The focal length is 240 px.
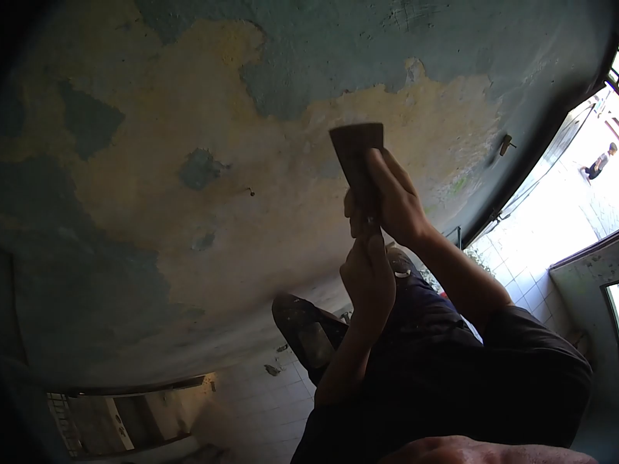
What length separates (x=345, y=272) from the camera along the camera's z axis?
1.082ft

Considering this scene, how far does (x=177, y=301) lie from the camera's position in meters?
0.471

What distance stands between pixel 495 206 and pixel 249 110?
5.148 ft

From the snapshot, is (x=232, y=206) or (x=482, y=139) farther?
(x=482, y=139)

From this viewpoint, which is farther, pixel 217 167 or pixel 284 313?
pixel 284 313

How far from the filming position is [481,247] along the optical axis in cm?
184.3

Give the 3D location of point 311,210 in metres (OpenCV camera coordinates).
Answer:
(0.003, -0.039, 0.422)

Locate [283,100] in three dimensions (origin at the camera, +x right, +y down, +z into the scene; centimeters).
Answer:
(-2.9, -13.3, 21.6)

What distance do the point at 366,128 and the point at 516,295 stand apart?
2.325 m

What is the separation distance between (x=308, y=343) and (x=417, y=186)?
18.86 inches

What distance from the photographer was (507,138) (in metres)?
0.483

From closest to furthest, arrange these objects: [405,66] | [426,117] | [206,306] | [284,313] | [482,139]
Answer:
[405,66]
[426,117]
[482,139]
[206,306]
[284,313]

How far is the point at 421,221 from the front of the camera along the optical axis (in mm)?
261

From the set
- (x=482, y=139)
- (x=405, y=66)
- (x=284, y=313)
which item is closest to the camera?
(x=405, y=66)

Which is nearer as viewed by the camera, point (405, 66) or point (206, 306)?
point (405, 66)

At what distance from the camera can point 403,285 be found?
0.604 m

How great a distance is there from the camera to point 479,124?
1.271ft

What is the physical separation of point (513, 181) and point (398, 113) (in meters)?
1.219

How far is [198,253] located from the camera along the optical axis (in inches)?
14.64

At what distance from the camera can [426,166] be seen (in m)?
0.459

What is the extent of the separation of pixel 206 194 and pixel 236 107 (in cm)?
11.9

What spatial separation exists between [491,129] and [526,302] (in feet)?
6.816

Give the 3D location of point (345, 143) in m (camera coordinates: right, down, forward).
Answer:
(0.042, -0.107, 0.270)
